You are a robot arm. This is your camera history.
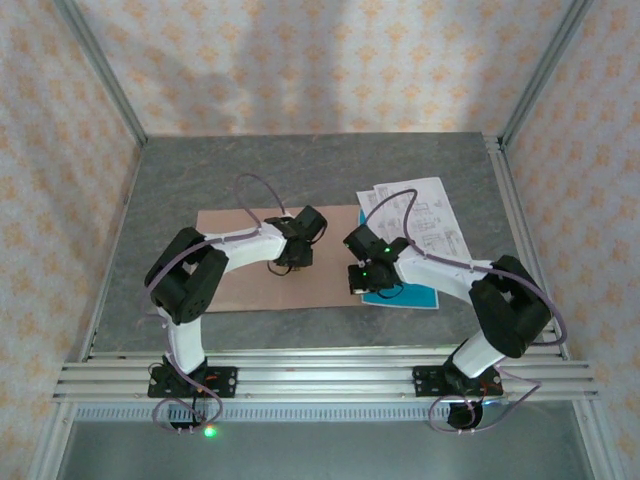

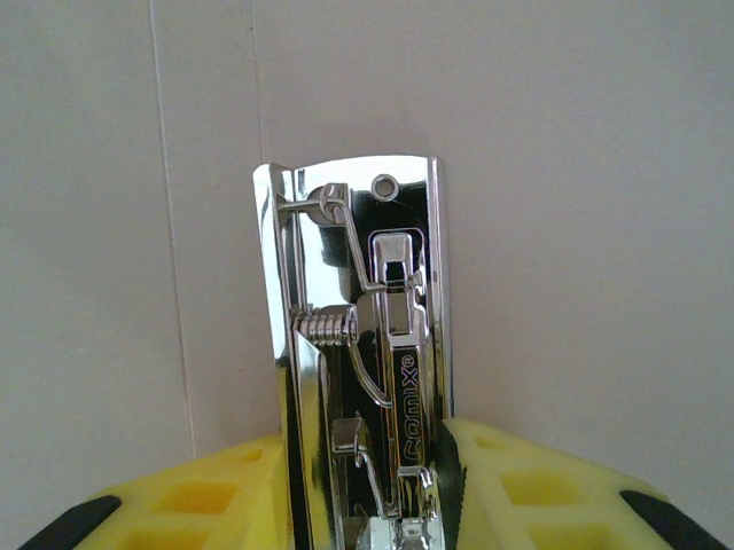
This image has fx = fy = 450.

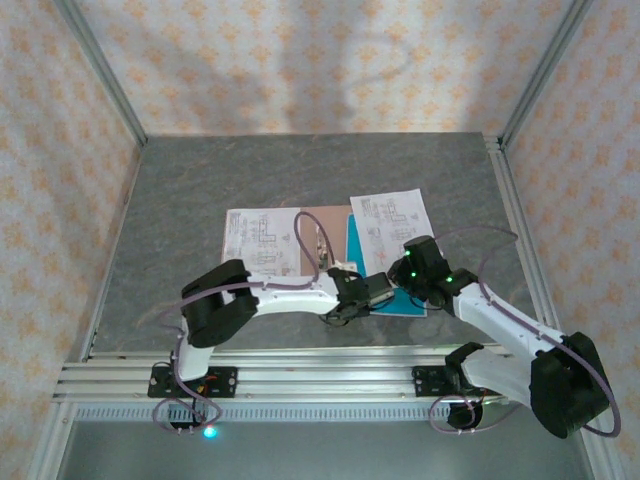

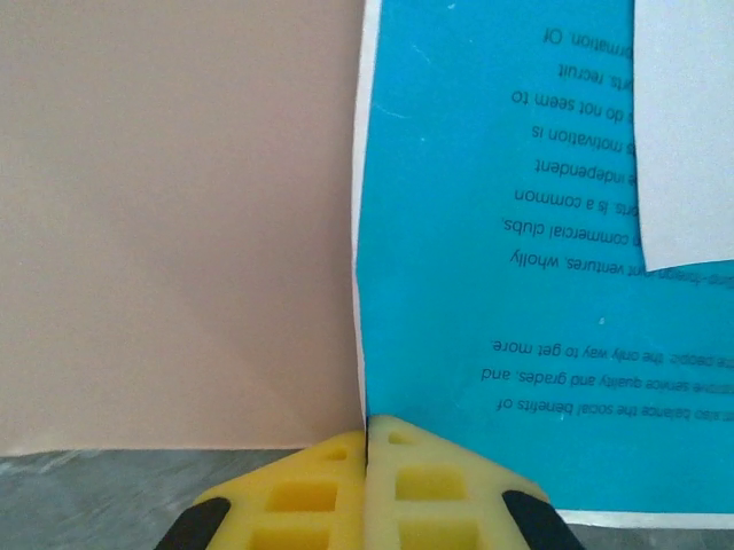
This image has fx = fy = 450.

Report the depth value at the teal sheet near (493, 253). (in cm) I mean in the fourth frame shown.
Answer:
10.0
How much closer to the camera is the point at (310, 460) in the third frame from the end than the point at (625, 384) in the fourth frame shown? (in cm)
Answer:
2.1
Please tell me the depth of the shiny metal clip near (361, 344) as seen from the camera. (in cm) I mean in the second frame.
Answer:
9.0
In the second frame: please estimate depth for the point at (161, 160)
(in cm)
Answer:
9.5
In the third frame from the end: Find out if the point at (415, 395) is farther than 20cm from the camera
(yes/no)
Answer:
No.
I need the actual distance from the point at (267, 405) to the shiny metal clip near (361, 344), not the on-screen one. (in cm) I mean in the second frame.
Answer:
2.7
